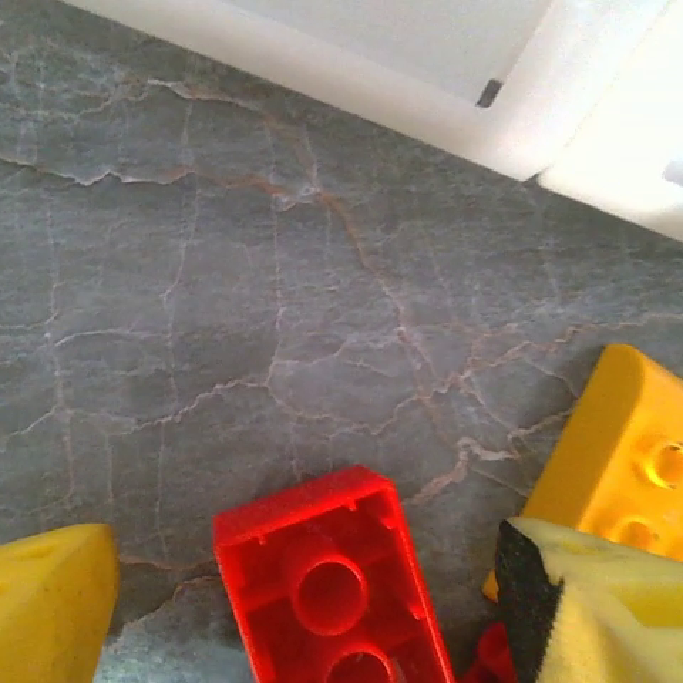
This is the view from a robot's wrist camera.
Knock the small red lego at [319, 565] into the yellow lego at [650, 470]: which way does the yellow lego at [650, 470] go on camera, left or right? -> Right.
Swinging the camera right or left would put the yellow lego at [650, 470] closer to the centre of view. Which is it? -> Right.
